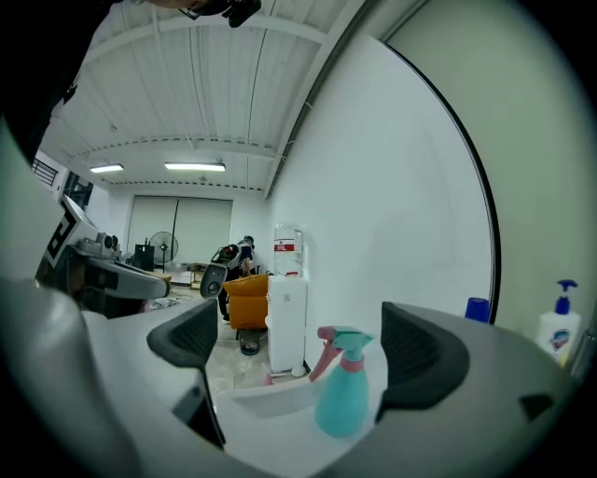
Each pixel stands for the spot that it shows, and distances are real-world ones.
The straight-line distance between point column 191, row 297 and point column 420, row 223 is 3.684 m.
Point column 361, row 271 and point column 322, row 276 are 0.364 m apart.
The estimated depth of point column 420, row 223 from the camera is 0.354 m.
